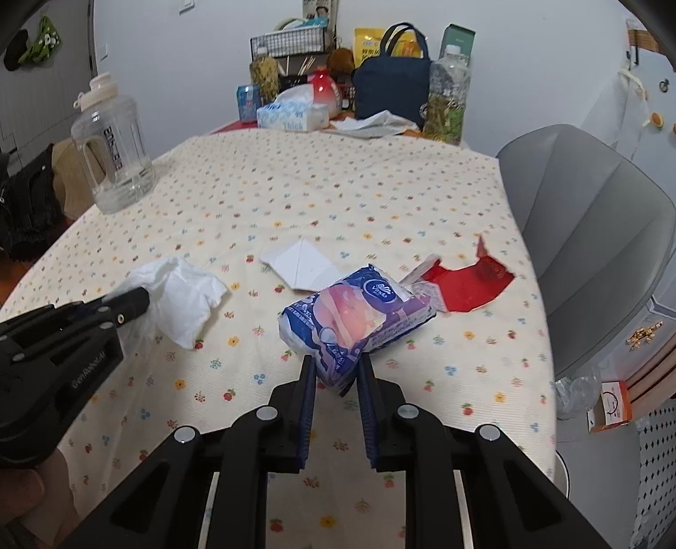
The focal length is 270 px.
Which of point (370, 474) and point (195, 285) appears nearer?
point (370, 474)

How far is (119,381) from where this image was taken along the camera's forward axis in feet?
0.454

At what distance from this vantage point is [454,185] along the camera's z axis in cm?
35.0

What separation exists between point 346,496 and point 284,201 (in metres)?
0.285

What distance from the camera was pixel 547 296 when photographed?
46.9 centimetres

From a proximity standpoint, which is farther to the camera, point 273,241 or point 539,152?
point 539,152

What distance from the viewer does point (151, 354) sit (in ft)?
0.515

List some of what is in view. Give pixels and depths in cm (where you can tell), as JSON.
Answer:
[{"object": "folded white paper", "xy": [300, 264], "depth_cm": 20.2}, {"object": "torn red wrapper", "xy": [471, 284], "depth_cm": 20.3}, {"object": "grey chair", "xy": [591, 235]}, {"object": "blue tissue packet", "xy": [356, 319], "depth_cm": 13.2}]

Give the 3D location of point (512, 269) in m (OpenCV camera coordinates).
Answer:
(0.170, -0.007, 0.227)

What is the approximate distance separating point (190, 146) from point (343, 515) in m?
0.693

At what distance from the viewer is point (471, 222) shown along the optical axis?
0.282 m

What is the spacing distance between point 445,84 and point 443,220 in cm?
37.0

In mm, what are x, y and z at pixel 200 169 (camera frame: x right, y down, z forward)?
(-231, -182, 398)

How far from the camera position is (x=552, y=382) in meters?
0.144

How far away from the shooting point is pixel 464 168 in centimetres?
40.8

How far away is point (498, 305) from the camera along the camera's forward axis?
0.195m

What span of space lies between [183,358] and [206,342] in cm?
2.0

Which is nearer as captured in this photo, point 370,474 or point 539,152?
point 370,474
